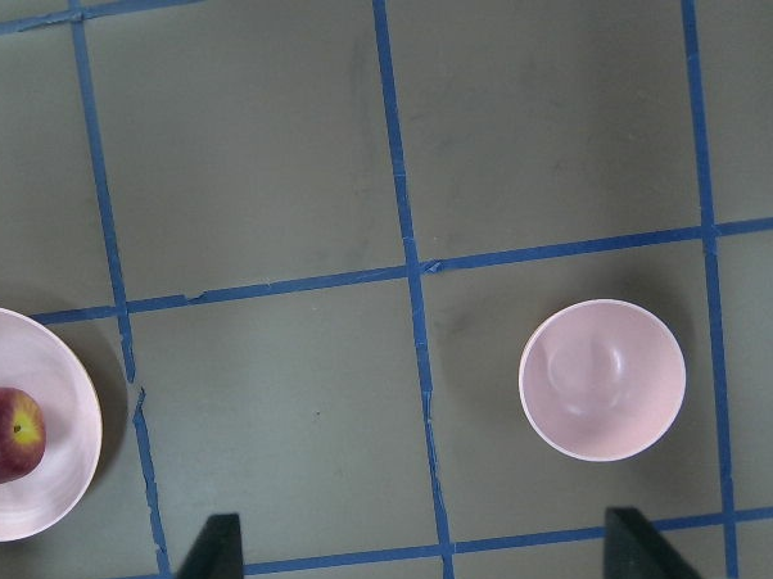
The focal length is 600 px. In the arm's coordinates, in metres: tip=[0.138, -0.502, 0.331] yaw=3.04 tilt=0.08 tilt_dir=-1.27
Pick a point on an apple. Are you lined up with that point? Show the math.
Apple: at (3, 423)
Going straight down, the gripper lands at: (406, 368)
Gap right in the picture ≈ -0.298 m
Gap up in the picture ≈ -0.026 m
Picture right, in the arm's axes = (cos(yaw), sin(yaw)) = (cos(3.04), sin(3.04)) = (-0.995, 0.101)
Picture up, in the arm's axes = (-sin(yaw), cos(yaw)) = (-0.101, -0.995)
Move = gap right × picture right + gap up × picture up = -0.298 × (-0.995, 0.101) + (-0.026) × (-0.101, -0.995) = (0.299, -0.004) m
Goal = tip + move = (0.138, -0.502) + (0.299, -0.004) = (0.437, -0.506) m
Length of the move = √(0.299² + (-0.004)²) = 0.299 m
Lined up (within 0.02 m)? 0.299 ≥ 0.02, so no
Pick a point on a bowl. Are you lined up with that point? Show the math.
Bowl: at (601, 375)
Going straight down, the gripper lands at: (406, 368)
Gap right in the picture ≈ 0.157 m
Gap up in the picture ≈ -0.009 m
Picture right, in the arm's axes = (cos(yaw), sin(yaw)) = (cos(3.04), sin(3.04)) = (-0.995, 0.101)
Picture up, in the arm's axes = (-sin(yaw), cos(yaw)) = (-0.101, -0.995)
Move = gap right × picture right + gap up × picture up = 0.157 × (-0.995, 0.101) + (-0.009) × (-0.101, -0.995) = (-0.155, 0.025) m
Goal = tip + move = (0.138, -0.502) + (-0.155, 0.025) = (-0.017, -0.477) m
Length of the move = √((-0.155)² + 0.025²) = 0.157 m
Lined up (within 0.02 m)? 0.157 ≥ 0.02, so no
